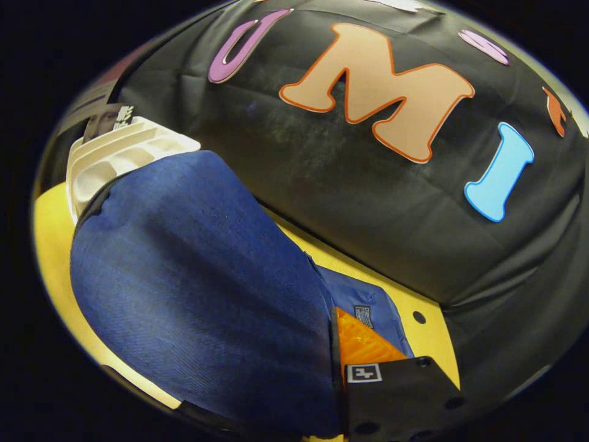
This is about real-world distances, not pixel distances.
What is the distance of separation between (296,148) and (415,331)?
559 millimetres

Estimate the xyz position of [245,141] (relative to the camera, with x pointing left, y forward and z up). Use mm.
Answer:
(125, 433, 215)

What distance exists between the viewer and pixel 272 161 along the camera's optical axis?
43.6 cm

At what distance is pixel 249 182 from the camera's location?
0.483 m

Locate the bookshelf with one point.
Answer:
[119, 153]

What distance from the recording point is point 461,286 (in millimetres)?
410

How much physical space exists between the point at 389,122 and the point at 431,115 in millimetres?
99

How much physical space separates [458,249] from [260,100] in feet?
2.119

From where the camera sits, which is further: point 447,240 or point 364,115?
point 447,240

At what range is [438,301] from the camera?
46.0 centimetres

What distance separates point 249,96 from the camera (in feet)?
1.227

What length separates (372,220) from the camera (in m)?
0.420

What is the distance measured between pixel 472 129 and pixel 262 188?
52.8 centimetres

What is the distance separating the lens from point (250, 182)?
0.481m

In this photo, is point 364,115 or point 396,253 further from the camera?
point 396,253

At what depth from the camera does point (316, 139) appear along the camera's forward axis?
38.1 centimetres

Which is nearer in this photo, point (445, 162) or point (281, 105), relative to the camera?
point (445, 162)

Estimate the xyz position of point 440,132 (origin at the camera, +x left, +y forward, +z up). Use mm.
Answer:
(-293, 287, 217)
